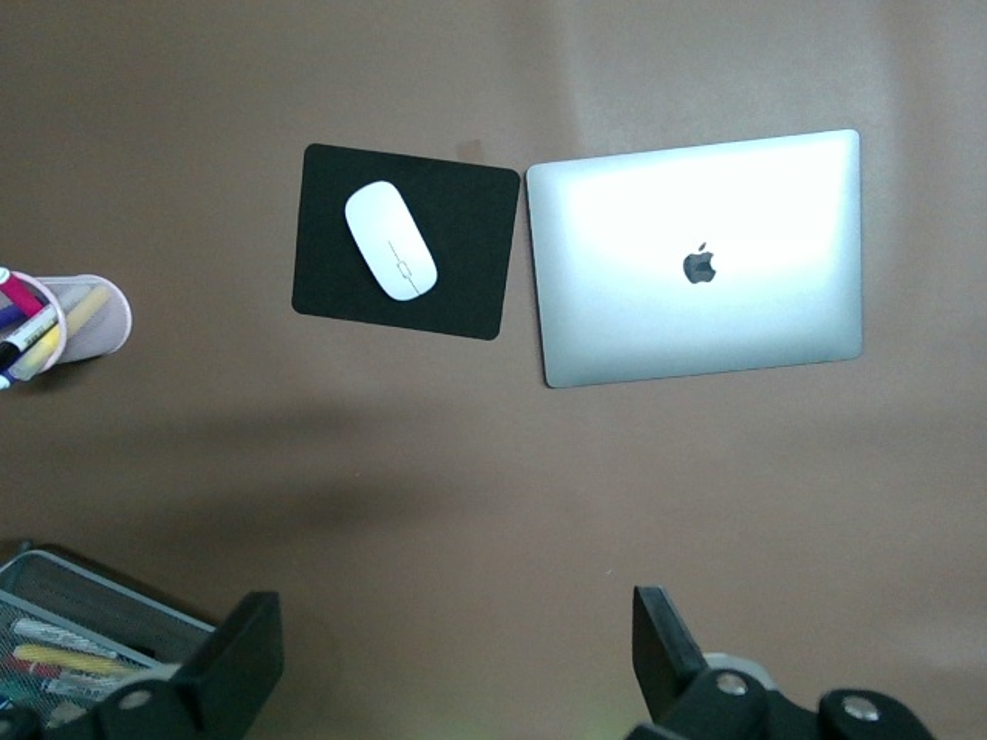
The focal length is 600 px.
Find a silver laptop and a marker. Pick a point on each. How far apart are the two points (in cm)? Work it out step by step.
Silver laptop: at (694, 261), depth ≈ 55.9 cm
Marker: at (11, 285), depth ≈ 49.6 cm
Offset across the image ≈ 59.3 cm
Depth offset = 55.9 − 49.6 = 6.3 cm
Total distance = √(offset across the image² + depth offset²) = √(59.3² + 6.3²) = 59.6 cm
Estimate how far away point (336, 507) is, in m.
0.618
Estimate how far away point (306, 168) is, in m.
0.564
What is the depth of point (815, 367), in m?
0.575
